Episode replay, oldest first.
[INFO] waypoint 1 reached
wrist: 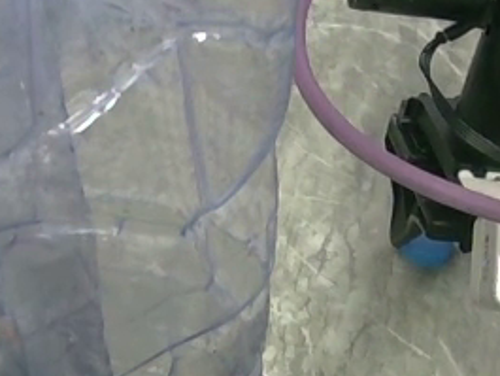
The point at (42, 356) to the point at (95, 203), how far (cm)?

1.7 cm

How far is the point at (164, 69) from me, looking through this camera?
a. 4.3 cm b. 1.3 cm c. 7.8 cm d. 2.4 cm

c. 7.8 cm

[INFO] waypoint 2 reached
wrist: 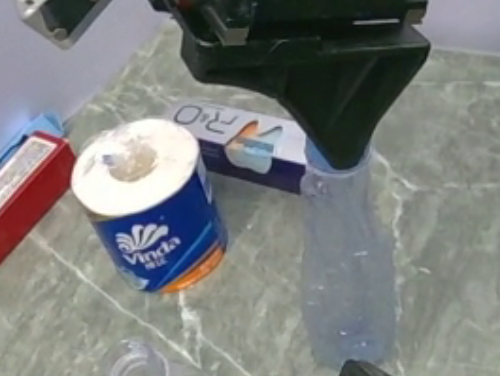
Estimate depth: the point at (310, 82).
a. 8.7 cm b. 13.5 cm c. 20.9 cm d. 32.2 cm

d. 32.2 cm

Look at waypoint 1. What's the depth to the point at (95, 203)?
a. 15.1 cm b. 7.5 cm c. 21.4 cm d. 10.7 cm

b. 7.5 cm

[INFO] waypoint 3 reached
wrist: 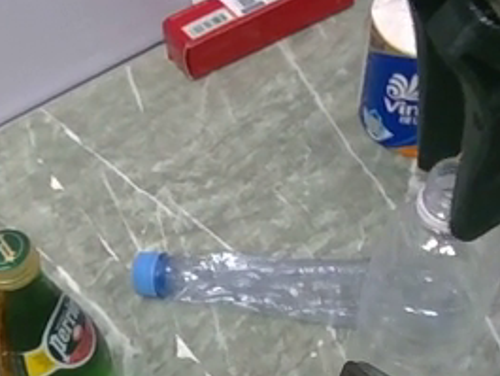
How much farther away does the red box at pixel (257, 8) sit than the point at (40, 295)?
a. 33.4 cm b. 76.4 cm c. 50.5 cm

a. 33.4 cm

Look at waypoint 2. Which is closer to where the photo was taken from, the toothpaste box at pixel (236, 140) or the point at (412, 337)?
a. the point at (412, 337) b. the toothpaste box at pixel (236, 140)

a. the point at (412, 337)

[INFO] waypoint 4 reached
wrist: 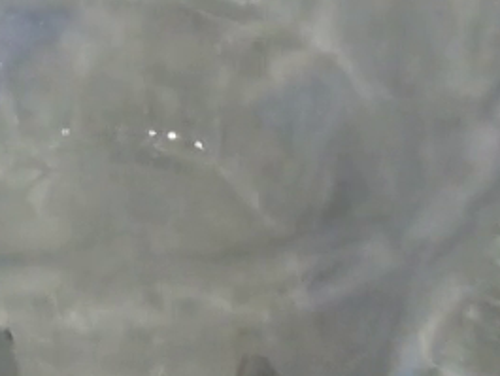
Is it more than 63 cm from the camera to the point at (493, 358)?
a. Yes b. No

b. No

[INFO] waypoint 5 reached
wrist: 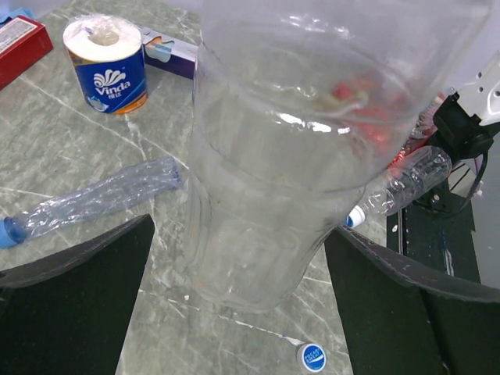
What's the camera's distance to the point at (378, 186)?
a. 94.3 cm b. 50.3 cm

b. 50.3 cm

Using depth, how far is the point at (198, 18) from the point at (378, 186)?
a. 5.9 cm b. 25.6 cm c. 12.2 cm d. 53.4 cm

d. 53.4 cm

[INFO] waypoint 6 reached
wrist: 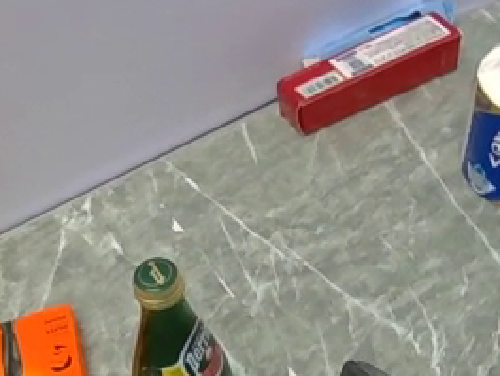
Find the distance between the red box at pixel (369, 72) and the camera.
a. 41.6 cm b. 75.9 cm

b. 75.9 cm

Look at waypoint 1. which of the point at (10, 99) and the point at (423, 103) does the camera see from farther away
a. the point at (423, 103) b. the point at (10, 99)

a. the point at (423, 103)

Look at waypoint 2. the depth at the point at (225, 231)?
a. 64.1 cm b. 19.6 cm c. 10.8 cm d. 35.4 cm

a. 64.1 cm

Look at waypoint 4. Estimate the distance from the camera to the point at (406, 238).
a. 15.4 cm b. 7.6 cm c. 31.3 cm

c. 31.3 cm

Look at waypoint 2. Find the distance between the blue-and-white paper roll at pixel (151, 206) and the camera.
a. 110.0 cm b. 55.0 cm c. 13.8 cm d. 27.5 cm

b. 55.0 cm

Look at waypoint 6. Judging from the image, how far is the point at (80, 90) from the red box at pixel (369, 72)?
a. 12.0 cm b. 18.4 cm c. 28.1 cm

c. 28.1 cm

